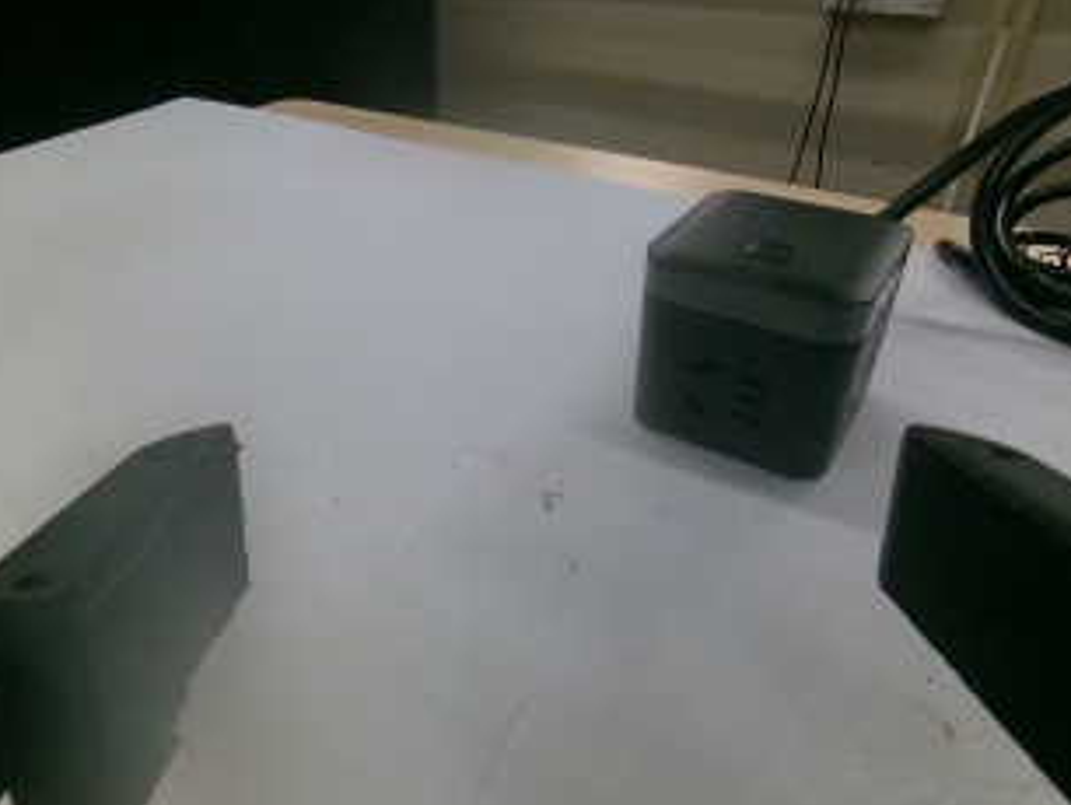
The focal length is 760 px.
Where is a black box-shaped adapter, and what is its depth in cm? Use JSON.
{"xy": [775, 271], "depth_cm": 19.0}
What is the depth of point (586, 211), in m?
0.37
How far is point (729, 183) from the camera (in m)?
0.45
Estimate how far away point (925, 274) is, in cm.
30.7
